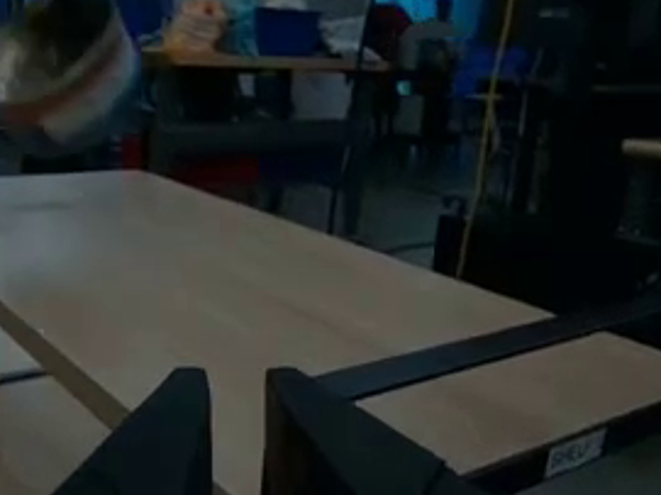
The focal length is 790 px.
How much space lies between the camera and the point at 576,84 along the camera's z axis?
10.722 ft

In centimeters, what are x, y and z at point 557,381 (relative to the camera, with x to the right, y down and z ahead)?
(6.6, 4.1, 25.7)

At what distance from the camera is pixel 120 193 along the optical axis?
469 millimetres

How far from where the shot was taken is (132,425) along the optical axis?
0.266 ft

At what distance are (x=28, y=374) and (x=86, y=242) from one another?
22.8 cm

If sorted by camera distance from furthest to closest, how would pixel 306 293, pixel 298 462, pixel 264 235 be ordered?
pixel 264 235 > pixel 306 293 > pixel 298 462

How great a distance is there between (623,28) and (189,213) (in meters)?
3.137

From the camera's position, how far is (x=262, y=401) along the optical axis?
0.703 ft

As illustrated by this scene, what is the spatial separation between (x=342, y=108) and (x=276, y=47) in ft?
2.045

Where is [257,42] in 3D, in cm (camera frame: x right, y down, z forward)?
(-33.3, -90.6, 351.8)

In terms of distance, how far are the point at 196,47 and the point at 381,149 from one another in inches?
49.07

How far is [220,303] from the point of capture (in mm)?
292

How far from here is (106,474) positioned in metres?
0.069

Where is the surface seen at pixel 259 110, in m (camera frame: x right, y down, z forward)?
(-0.360, -0.673, 3.924)

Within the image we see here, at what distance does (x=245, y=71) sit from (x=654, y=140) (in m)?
1.632

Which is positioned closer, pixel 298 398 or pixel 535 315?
pixel 298 398

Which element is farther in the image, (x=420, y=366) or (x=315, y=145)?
(x=315, y=145)

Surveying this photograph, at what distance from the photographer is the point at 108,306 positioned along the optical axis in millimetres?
276

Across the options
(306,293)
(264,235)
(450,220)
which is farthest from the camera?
(450,220)

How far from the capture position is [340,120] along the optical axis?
4.113 metres

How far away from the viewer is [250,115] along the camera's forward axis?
12.509 ft

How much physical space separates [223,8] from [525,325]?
3379mm

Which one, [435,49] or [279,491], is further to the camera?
[435,49]
